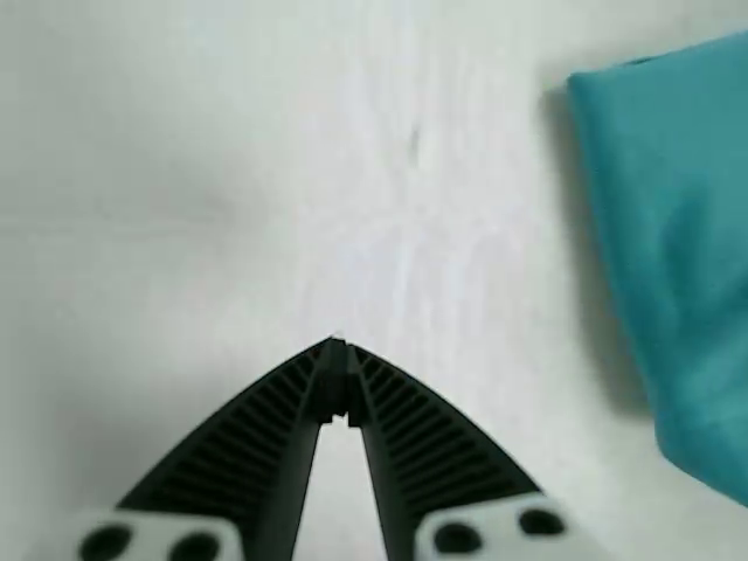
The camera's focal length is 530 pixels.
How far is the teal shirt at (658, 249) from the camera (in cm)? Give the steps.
Physical span ≈ 12.4 cm
Opposite edges: (658, 57), (658, 434)
Span in the image = 434 − 57 = 377 px
Depth = focal length × physical span ÷ span in the image = 530 × 12.4 ÷ 377 = 17.4 cm
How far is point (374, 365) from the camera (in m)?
0.122
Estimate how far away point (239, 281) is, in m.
0.190
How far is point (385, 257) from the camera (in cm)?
18.3
